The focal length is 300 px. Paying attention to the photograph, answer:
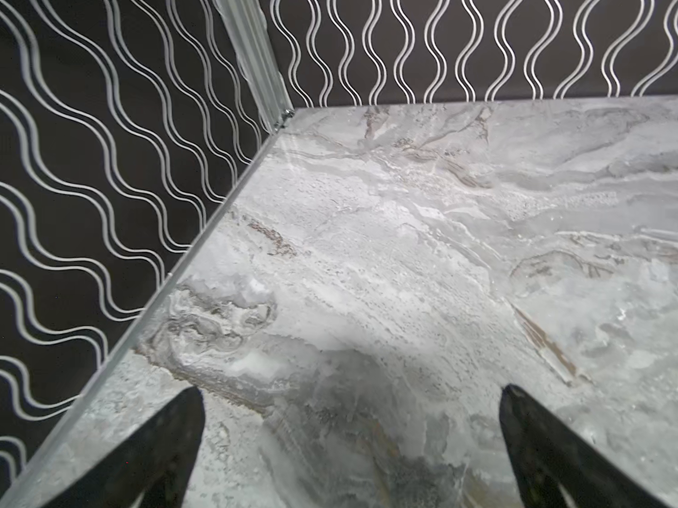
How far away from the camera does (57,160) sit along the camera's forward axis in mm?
247

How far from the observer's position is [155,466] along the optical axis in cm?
7.9

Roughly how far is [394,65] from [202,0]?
0.249 metres

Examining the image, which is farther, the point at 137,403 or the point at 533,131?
the point at 533,131

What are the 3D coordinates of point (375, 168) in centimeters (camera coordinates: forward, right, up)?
(32.4, 4.0, 8.7)

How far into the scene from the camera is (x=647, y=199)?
0.750 ft

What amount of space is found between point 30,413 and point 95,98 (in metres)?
0.242

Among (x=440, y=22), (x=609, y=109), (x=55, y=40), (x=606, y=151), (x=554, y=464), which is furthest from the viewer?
(x=440, y=22)

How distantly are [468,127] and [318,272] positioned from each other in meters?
0.237

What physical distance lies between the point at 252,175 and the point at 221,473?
0.894ft

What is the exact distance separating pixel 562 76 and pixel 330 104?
0.315m

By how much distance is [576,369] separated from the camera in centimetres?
17.3

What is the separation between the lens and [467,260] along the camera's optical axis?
9.10 inches

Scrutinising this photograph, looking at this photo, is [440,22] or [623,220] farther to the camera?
[440,22]

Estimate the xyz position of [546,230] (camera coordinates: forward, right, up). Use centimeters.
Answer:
(23.2, 16.5, 1.8)

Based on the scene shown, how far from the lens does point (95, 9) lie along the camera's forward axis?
25.8cm

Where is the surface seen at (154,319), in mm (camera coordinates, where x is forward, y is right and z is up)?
(262, -151, -49)

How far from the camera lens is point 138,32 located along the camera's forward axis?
29.2cm

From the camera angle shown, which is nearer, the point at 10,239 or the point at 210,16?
the point at 10,239

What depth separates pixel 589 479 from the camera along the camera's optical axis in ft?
0.206

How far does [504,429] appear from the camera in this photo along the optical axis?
0.097m

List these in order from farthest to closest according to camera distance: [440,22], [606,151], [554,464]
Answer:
[440,22], [606,151], [554,464]

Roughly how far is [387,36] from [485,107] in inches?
6.07
